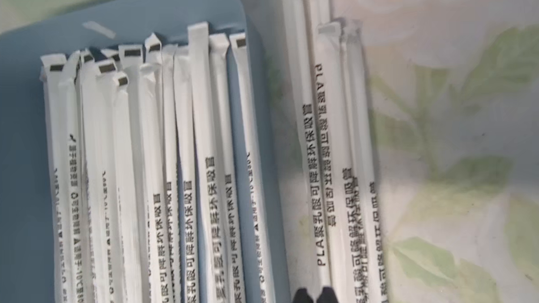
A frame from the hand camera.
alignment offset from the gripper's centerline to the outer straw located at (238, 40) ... 2 inches left, 2 inches up
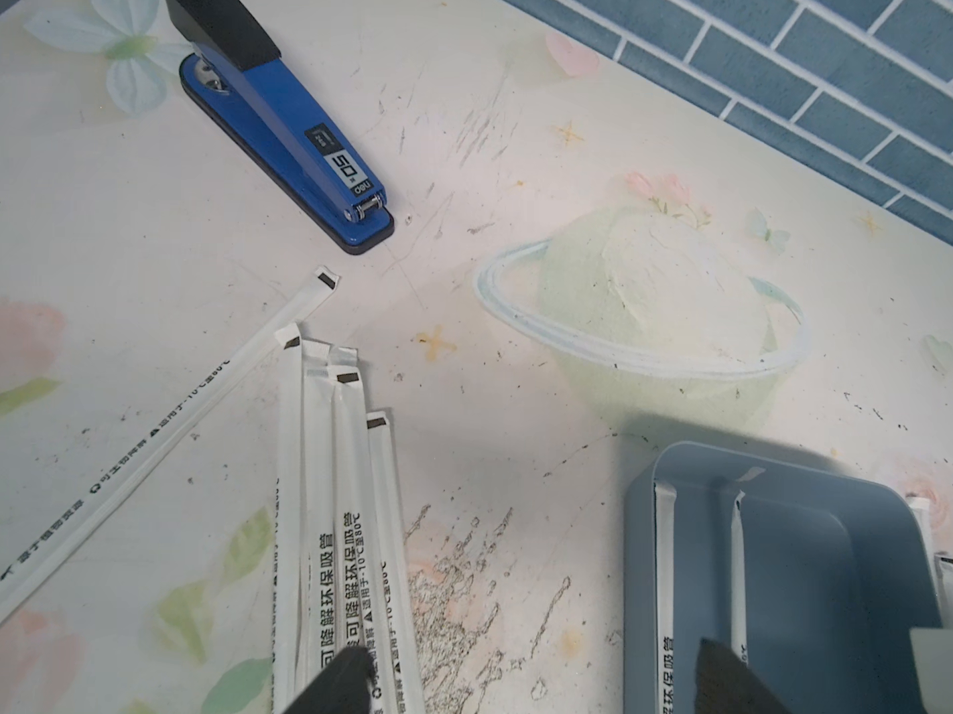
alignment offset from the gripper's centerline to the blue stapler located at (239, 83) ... 6 inches left, 5 inches up
